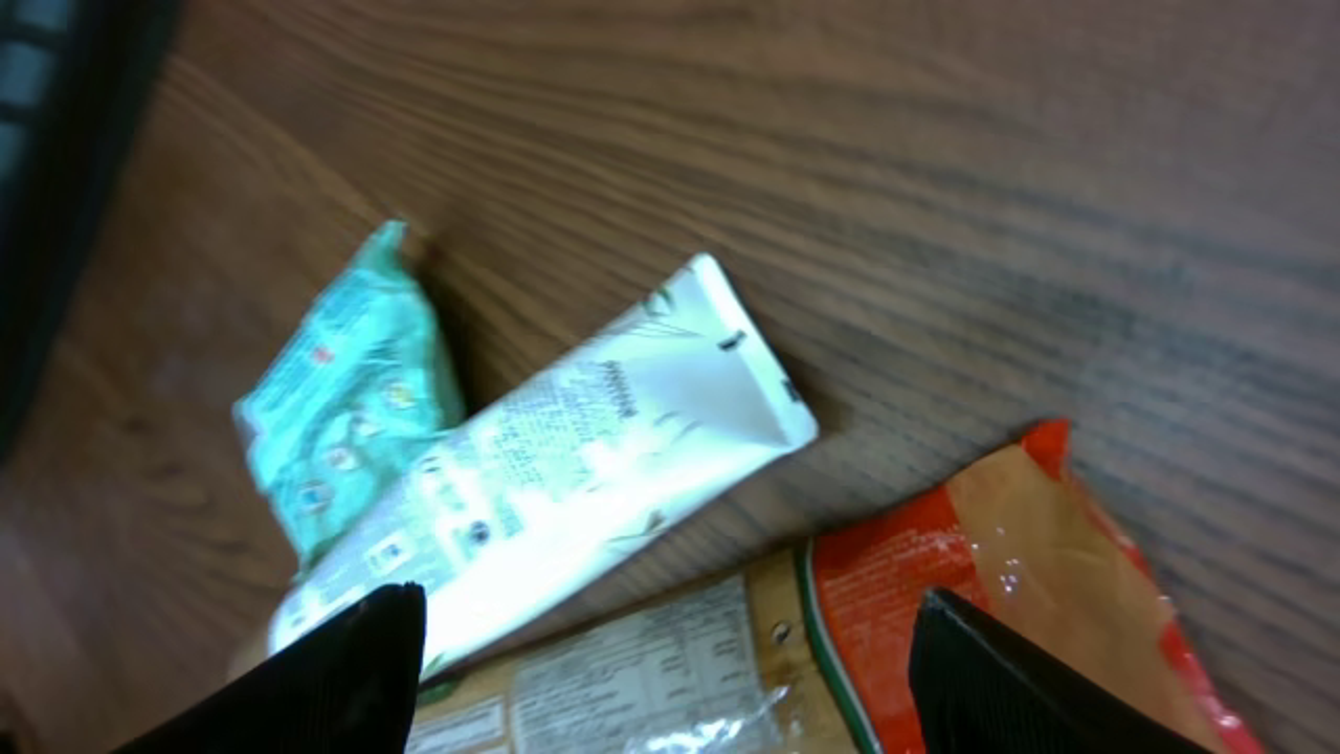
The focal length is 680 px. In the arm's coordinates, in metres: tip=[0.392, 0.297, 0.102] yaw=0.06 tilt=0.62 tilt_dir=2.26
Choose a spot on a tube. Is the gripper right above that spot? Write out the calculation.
Tube: at (662, 411)
Going straight down, the gripper lands at: (813, 517)
Offset right in the picture: about -0.032 m
Offset up in the picture: about 0.030 m
Picture right, in the arm's axes = (cos(yaw), sin(yaw)) = (cos(0.06), sin(0.06)) = (0.998, 0.060)
Picture up, in the arm's axes = (-sin(yaw), cos(yaw)) = (-0.060, 0.998)
Move = offset right * picture right + offset up * picture up = -0.032 * (0.998, 0.060) + 0.030 * (-0.060, 0.998) = (-0.034, 0.028) m
New position = tip + move = (0.392, 0.297) + (-0.034, 0.028) = (0.358, 0.325) m
Distance to move = sqrt((-0.034)^2 + 0.028^2) = 0.044 m
Lined up (within 0.02 m)? 0.044 >= 0.02, so no
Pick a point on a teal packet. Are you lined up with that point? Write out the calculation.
Teal packet: at (350, 407)
Going straight down, the gripper lands at: (813, 517)
Offset right in the picture: about -0.153 m
Offset up in the picture: about 0.031 m
Picture right, in the arm's axes = (cos(yaw), sin(yaw)) = (cos(0.06), sin(0.06)) = (0.998, 0.060)
Picture up, in the arm's axes = (-sin(yaw), cos(yaw)) = (-0.060, 0.998)
Move = offset right * picture right + offset up * picture up = -0.153 * (0.998, 0.060) + 0.031 * (-0.060, 0.998) = (-0.155, 0.022) m
New position = tip + move = (0.392, 0.297) + (-0.155, 0.022) = (0.237, 0.319) m
Distance to move = sqrt((-0.155)^2 + 0.022^2) = 0.157 m
Lined up (within 0.02 m)? 0.157 >= 0.02, so no
